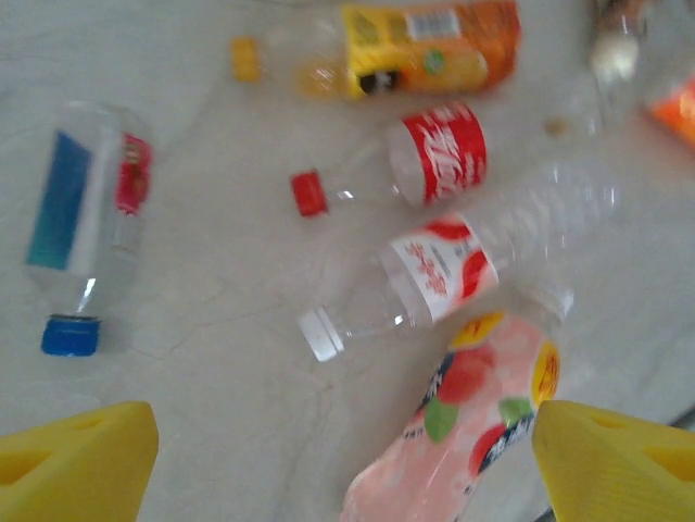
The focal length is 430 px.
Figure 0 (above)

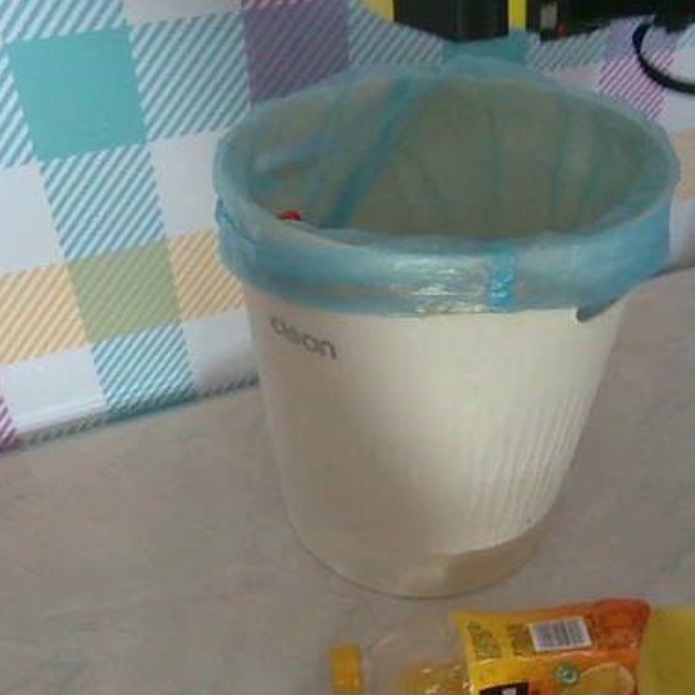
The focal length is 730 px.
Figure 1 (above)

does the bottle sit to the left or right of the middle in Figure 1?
Right.

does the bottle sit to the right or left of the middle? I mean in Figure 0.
Left.

